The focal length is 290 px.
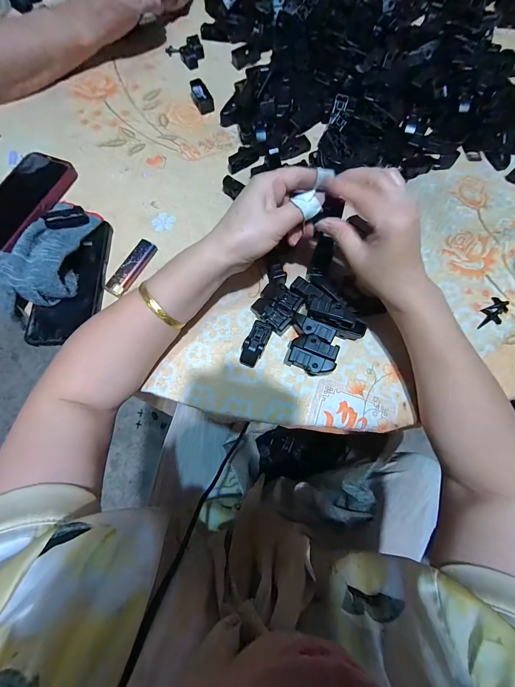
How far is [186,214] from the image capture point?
0.39 m

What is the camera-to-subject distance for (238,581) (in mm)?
250

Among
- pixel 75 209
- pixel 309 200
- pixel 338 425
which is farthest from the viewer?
pixel 75 209

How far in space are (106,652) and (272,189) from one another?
331 millimetres

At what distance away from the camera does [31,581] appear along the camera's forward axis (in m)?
0.15

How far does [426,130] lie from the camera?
0.42 m

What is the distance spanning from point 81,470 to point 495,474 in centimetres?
35.5

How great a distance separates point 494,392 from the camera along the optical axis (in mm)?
269

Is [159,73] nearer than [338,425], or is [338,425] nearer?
[338,425]

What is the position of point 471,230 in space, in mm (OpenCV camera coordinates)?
(274, -144, 376)

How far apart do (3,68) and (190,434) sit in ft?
2.12

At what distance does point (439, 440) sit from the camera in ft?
0.92

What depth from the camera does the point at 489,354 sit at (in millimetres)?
328

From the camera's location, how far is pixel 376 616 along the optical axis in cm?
24.0

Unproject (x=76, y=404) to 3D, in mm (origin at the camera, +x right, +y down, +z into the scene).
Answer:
(-160, 54, 257)

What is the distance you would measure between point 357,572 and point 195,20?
869 mm

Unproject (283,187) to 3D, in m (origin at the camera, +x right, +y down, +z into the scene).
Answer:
(0.023, -0.139, 0.261)

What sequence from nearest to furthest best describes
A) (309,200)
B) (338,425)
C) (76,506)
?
(76,506) < (309,200) < (338,425)

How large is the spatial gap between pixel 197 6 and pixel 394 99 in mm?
446

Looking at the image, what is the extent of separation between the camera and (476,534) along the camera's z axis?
0.825 feet

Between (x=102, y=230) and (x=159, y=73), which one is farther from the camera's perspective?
(x=159, y=73)

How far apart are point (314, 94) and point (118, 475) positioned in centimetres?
119.7
